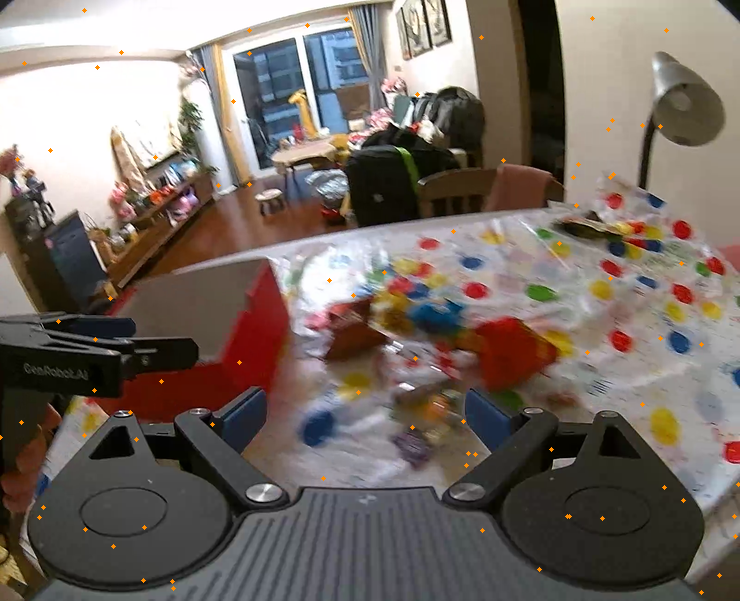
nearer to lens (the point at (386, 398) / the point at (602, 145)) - The point at (386, 398)
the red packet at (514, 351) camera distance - 34.1 centimeters
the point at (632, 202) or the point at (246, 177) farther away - The point at (246, 177)
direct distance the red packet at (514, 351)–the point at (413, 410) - 12.5 centimeters
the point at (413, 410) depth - 36.3 centimeters
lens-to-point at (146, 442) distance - 6.6 centimeters
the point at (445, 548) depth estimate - 4.2 centimeters
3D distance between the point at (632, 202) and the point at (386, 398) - 67.4 centimeters
